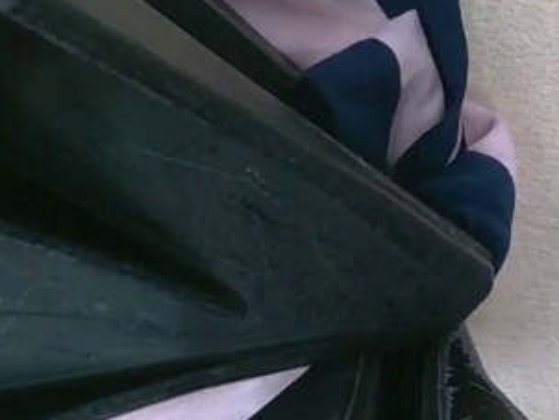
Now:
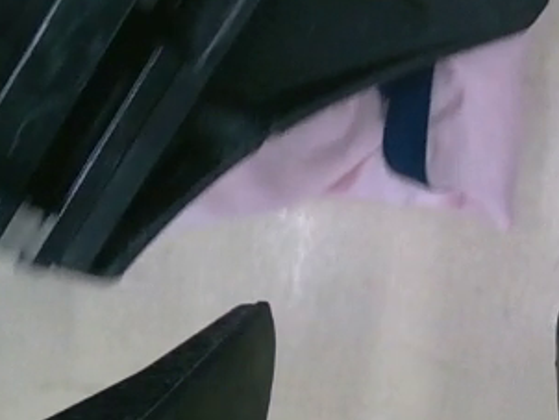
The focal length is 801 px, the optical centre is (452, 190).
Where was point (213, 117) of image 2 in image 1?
moved
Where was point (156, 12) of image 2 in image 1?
moved
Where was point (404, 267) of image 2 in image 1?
out of view
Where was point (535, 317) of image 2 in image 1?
out of view
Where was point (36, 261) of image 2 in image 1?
moved
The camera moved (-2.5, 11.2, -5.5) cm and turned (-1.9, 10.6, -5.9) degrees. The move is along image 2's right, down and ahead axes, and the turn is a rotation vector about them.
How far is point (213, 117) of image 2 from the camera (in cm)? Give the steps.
In image 1: it moved, so can't triangulate
Depth ≈ 15.1 cm
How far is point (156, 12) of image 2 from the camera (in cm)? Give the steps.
In image 1: it moved, so can't triangulate
Depth ≈ 13.5 cm
